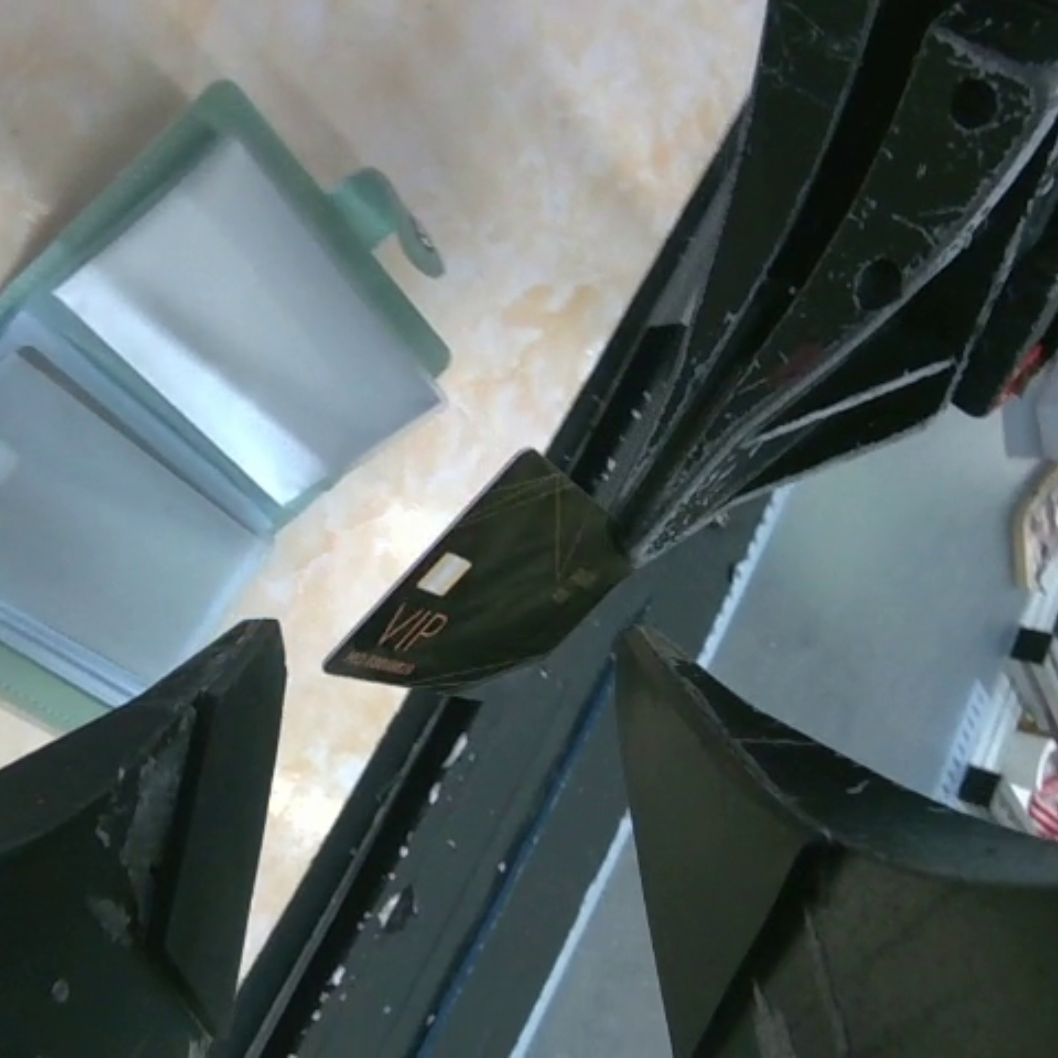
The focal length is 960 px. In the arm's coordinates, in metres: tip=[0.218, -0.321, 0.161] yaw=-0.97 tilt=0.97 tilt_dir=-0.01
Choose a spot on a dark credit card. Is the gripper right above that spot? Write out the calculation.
Dark credit card: pixel (514, 574)
Where the gripper would land: (114, 552)
Gap right in the picture ≈ 0.034 m
Gap up in the picture ≈ 0.006 m, after correcting for the viewing angle (in raw pixels, the point is below the landing spot)
Picture right, in the arm's axes = (cos(yaw), sin(yaw)) = (cos(-0.97), sin(-0.97)) = (0.565, -0.825)
Picture up, in the arm's axes = (-sin(yaw), cos(yaw)) = (0.825, 0.565)
Move = gap right * picture right + gap up * picture up = 0.034 * (0.565, -0.825) + 0.006 * (0.825, 0.565) = (0.024, -0.025) m
Target = tip + move = (0.218, -0.321) + (0.024, -0.025) = (0.242, -0.346) m
Distance to move = sqrt(0.024^2 + (-0.025)^2) = 0.035 m
Lined up (within 0.02 m)? 0.035 >= 0.02, so no
